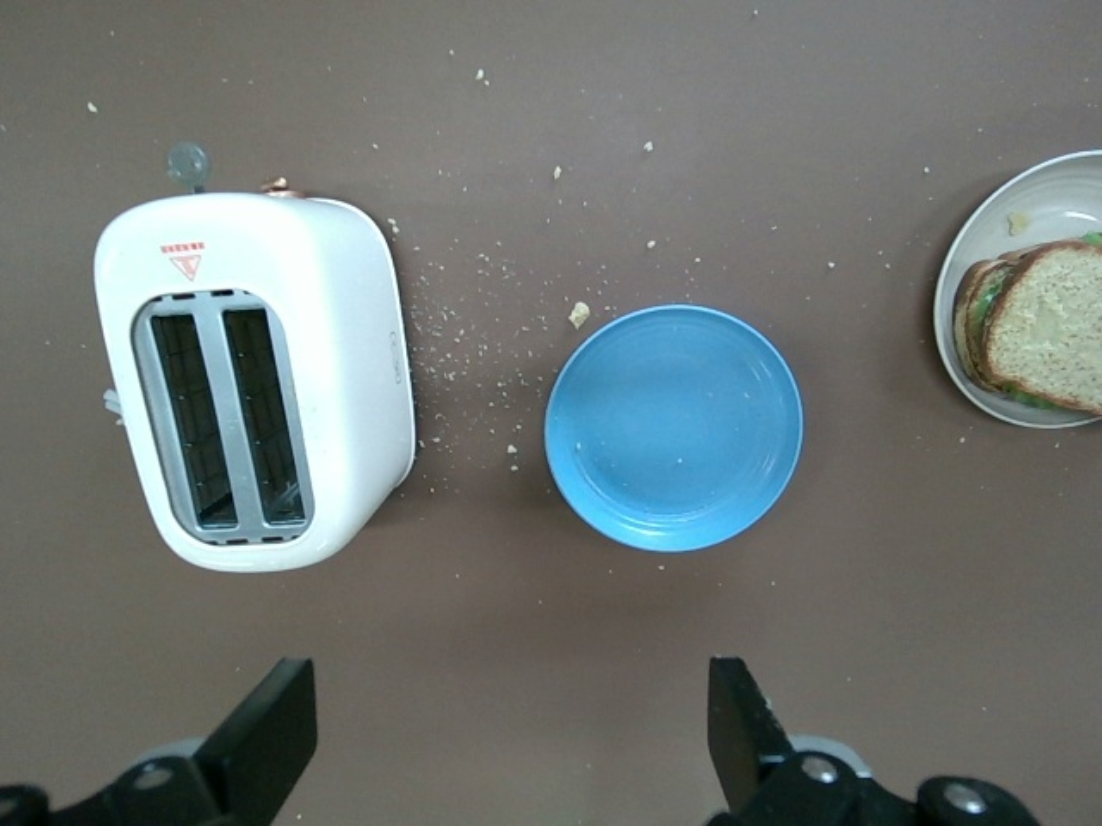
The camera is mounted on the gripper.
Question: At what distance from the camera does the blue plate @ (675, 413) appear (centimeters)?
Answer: 53.0 cm

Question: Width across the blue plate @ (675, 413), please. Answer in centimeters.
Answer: 19.7 cm

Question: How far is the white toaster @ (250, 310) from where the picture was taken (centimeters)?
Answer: 37.6 cm

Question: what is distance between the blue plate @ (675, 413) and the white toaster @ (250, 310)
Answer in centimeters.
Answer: 31.4 cm

